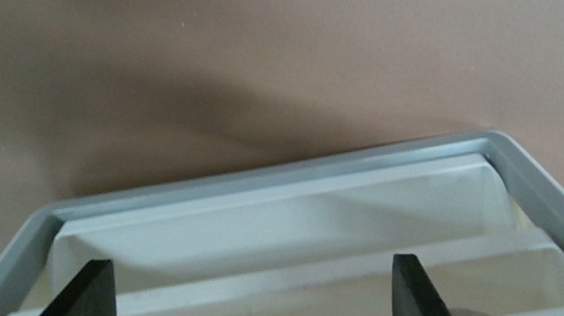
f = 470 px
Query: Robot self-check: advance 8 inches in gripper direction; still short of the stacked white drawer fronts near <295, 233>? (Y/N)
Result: N
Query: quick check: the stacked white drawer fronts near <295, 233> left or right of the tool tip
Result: Right
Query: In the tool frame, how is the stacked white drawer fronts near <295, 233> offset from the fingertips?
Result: Right: 0.6 inches; down: 1.1 inches; forward: 3.9 inches
